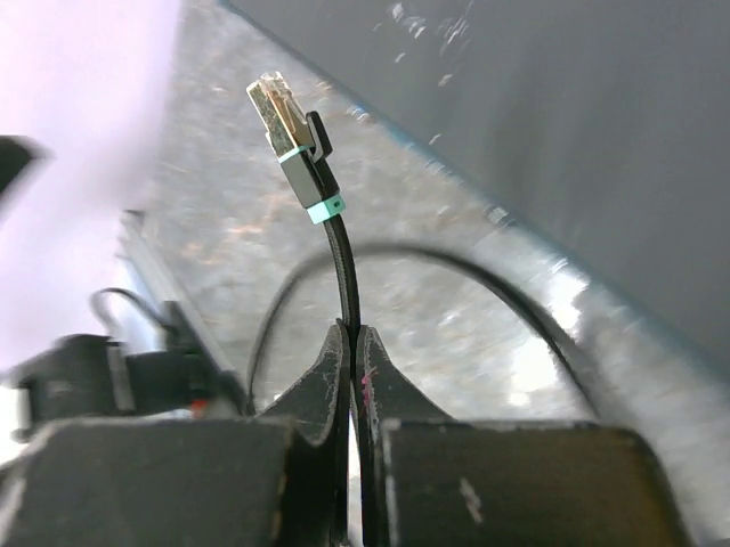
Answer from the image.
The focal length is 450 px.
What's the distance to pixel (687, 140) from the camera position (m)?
0.126 m

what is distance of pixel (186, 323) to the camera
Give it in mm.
493 mm

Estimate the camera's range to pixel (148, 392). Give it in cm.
40.8 cm

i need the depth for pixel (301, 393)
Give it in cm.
9.0 cm

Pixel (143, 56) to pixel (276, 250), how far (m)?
0.385 m

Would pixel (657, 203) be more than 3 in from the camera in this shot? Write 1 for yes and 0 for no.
1

